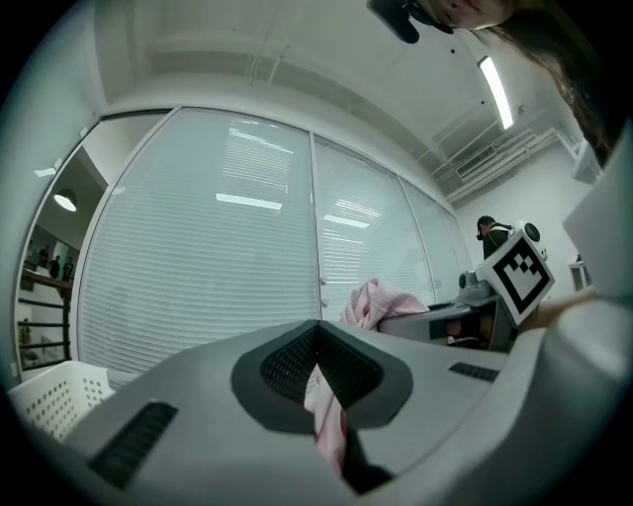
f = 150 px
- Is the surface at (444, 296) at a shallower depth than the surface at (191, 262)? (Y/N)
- N.
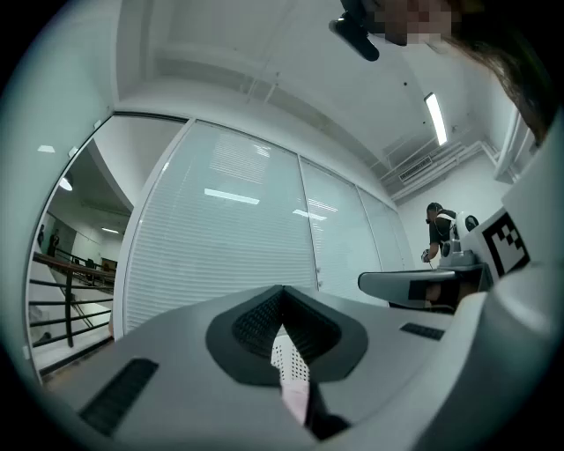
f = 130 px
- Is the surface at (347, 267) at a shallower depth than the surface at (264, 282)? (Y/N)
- N.
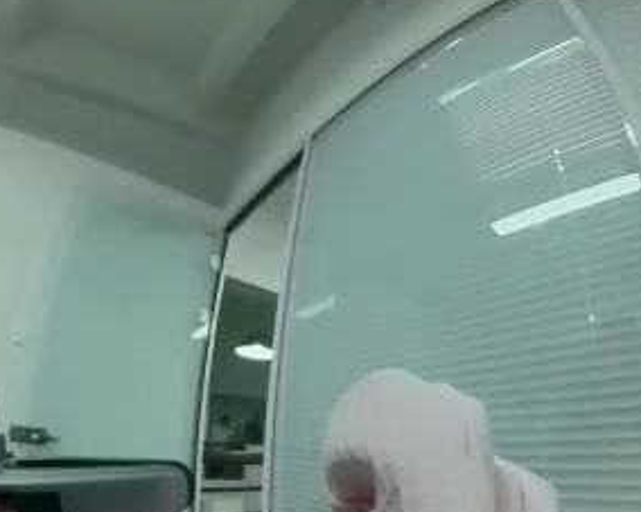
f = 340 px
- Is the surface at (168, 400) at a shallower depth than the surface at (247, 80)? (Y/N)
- Y.
